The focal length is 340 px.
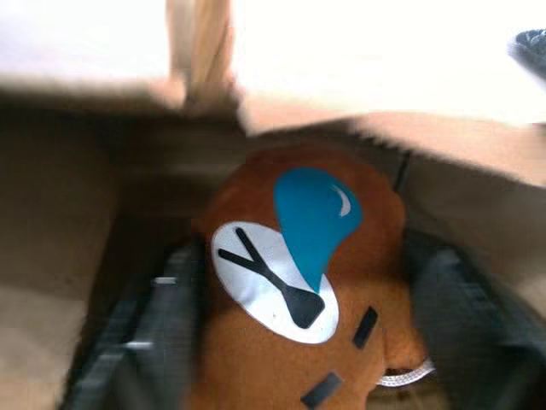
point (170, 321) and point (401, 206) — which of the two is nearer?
point (170, 321)

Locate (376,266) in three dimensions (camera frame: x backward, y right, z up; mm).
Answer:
(-90, 29, -17)

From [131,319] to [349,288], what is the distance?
5.2 cm

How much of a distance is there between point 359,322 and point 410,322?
18 mm

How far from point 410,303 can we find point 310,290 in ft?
0.100

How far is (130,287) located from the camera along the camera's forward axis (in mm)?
75

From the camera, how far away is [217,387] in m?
0.081

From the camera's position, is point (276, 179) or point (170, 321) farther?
point (276, 179)

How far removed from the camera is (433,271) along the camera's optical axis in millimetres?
80

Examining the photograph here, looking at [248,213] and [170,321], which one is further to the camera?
[248,213]

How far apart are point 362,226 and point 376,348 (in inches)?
1.27

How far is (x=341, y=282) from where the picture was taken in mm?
87

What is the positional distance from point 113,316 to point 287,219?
0.155 feet

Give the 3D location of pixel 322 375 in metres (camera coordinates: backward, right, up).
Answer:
(-0.081, 0.013, -0.042)

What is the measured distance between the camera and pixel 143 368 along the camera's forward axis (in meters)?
0.061

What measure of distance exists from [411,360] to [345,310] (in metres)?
0.026

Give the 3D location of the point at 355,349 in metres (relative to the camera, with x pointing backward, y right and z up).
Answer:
(-0.085, 0.022, -0.037)

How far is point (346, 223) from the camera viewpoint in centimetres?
9.3

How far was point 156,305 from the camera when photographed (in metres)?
0.067

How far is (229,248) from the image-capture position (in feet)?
0.294

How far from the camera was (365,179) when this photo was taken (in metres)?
0.103
